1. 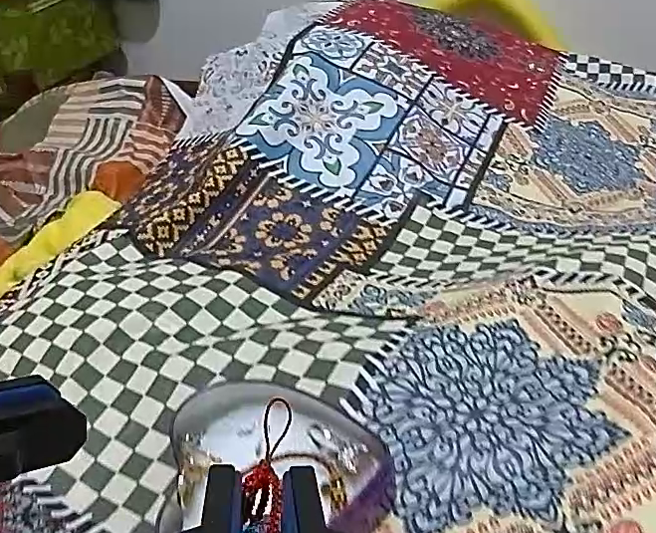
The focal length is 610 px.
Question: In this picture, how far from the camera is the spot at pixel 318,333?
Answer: About 349 millimetres

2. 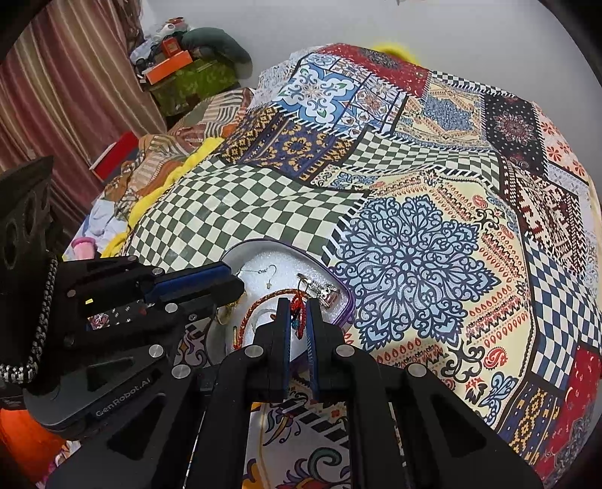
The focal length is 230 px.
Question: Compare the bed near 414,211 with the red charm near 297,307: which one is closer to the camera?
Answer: The red charm

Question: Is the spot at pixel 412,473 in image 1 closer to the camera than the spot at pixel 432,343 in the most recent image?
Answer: No

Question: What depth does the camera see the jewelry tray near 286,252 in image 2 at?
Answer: About 167 millimetres

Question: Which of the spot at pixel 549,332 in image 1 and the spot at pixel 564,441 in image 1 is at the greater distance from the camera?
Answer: The spot at pixel 549,332 in image 1

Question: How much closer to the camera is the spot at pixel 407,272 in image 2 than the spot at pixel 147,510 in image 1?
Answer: 114 millimetres

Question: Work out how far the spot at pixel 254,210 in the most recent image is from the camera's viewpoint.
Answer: About 228 millimetres

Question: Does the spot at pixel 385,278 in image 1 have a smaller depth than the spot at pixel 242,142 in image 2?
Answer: No

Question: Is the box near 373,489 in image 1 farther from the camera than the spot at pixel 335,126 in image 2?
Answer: No

